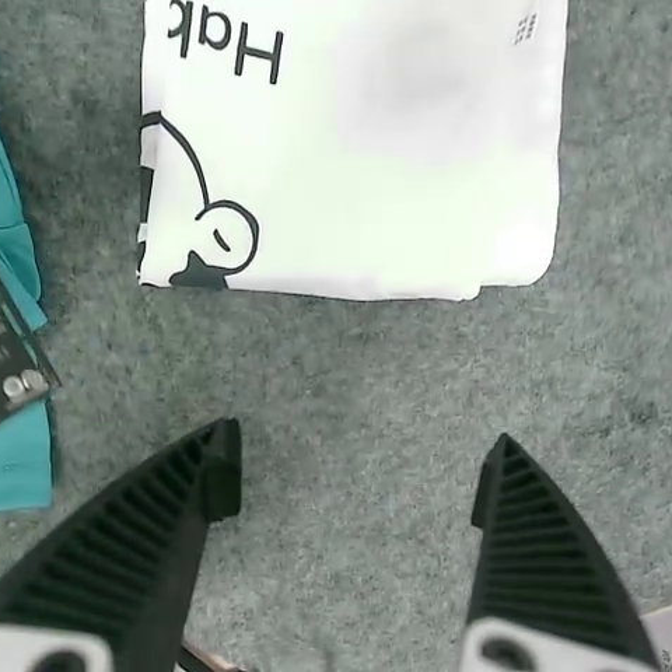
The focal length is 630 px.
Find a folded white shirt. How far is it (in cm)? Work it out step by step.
Position in the image: (382, 142)
Opposite edges: (139, 150), (557, 150)
Apparent span = 557 − 139 = 418 px
Real span ≈ 15.8 cm
Depth = focal length × real span / apparent span = 630 × 15.8 / 418 = 23.8 cm
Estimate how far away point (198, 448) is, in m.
0.120
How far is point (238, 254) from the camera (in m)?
0.239
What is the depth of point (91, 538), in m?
0.094
